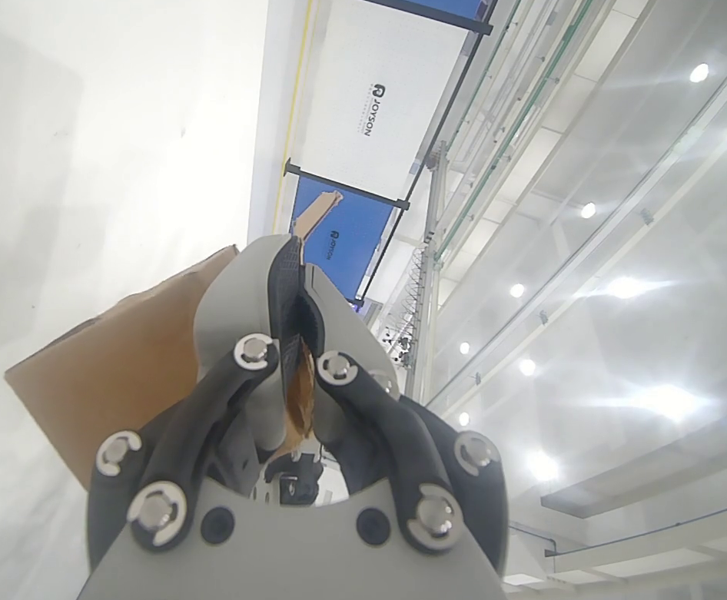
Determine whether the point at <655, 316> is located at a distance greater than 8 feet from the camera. Yes.
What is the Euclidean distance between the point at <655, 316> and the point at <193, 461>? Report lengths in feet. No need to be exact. 17
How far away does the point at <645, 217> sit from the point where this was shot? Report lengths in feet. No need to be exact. 13
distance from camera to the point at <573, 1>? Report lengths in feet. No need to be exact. 13
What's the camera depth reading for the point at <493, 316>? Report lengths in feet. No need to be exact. 19
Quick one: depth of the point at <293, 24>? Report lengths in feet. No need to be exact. 7
